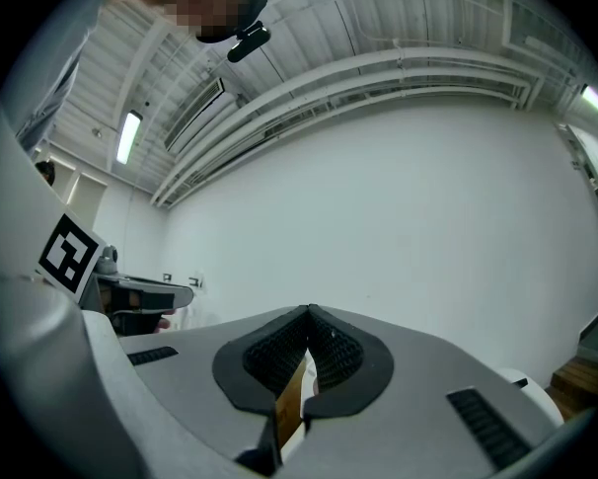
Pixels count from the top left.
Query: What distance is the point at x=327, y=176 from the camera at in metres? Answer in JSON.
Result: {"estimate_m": 1.009}
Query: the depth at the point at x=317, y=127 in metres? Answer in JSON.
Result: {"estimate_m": 1.199}
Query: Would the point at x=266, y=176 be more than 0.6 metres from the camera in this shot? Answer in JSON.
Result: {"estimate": true}
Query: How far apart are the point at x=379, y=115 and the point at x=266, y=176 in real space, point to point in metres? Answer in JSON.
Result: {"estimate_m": 1.136}
